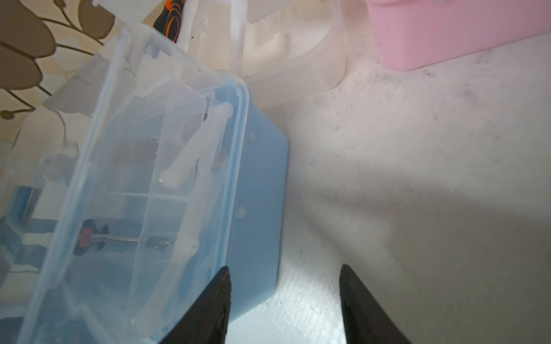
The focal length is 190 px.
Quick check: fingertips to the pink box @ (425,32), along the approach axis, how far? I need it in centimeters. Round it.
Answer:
roughly 7 centimeters
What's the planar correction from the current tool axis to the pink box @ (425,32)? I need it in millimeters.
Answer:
right by 84 millimeters; up by 104 millimeters
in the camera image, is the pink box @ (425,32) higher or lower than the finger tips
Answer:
higher
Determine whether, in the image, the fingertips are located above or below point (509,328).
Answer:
above
